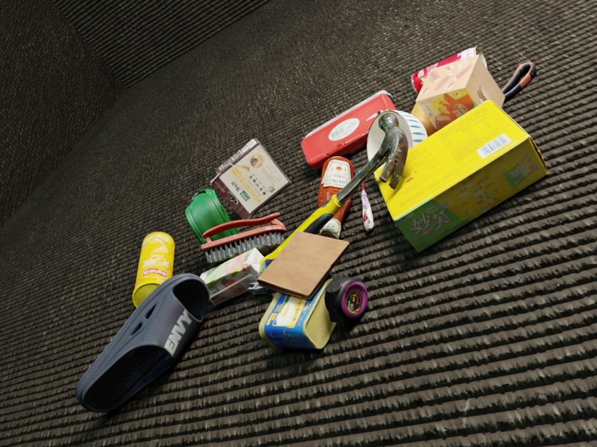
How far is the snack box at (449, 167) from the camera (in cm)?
90.0
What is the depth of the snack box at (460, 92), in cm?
100.1
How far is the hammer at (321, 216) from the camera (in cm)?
96.2
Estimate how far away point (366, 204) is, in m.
1.043
